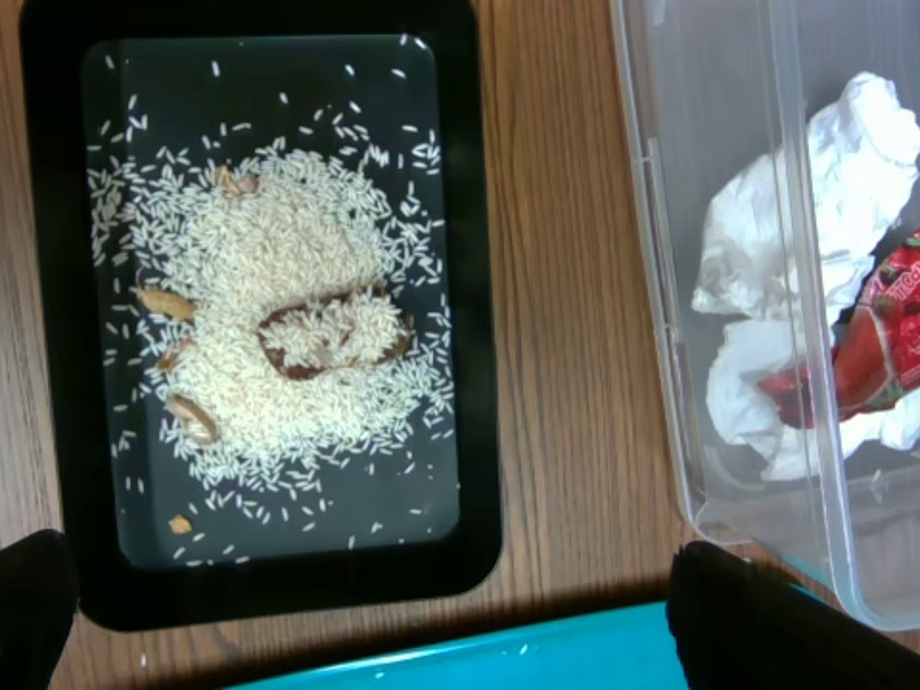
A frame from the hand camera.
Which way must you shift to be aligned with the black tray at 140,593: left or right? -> Left
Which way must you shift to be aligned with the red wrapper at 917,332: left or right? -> Right
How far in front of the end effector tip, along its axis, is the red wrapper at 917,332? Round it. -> 0.20 metres
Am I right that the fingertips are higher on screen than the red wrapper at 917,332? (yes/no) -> No
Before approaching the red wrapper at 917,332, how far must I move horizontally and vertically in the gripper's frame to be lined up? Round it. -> Right 0.26 metres, down 0.05 metres
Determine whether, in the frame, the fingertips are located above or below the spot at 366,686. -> Above
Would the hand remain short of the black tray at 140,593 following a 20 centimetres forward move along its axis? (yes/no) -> No
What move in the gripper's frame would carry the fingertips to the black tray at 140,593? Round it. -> Left 0.11 metres, down 0.16 metres, forward 0.14 metres
